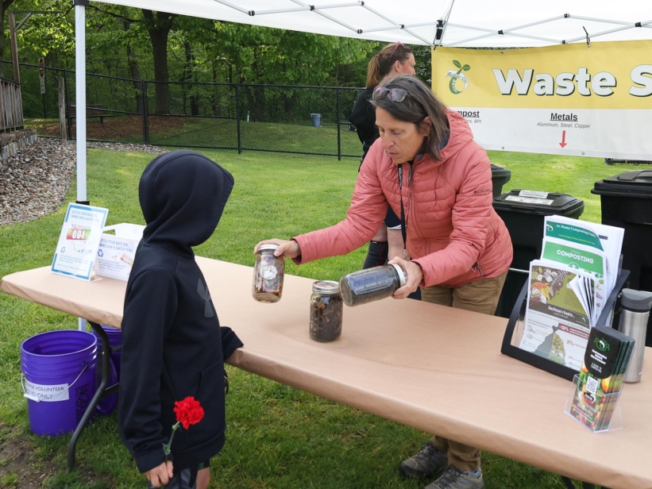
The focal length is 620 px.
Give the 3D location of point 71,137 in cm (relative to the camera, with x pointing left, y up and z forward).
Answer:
(614, 257, 1501)

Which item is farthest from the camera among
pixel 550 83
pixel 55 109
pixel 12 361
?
pixel 55 109

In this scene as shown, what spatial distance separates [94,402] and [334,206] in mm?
6127

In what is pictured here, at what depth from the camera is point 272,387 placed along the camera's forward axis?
3691mm

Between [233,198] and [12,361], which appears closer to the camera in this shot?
[12,361]

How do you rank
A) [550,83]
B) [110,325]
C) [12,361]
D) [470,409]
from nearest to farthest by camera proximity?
1. [470,409]
2. [110,325]
3. [12,361]
4. [550,83]

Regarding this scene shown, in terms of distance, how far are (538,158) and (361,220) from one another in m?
12.7

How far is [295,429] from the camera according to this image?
3262 millimetres

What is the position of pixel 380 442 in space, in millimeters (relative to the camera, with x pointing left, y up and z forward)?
(-274, -1004, 3138)

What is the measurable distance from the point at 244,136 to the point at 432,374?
14304 millimetres

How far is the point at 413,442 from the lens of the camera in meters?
3.11

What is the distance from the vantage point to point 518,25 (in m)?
4.80

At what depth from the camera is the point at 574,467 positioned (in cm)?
141

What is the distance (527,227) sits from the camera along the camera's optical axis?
386cm

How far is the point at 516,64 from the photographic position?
188 inches

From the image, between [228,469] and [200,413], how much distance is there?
1.39m

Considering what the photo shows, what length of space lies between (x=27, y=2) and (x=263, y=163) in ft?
42.5

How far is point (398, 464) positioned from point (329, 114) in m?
13.7

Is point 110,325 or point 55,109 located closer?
point 110,325

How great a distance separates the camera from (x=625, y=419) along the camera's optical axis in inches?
62.0

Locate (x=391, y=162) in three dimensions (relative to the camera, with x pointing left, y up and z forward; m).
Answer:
(-0.26, 0.32, 2.44)

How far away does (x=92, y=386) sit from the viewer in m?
3.09

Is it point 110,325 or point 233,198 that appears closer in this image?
point 110,325
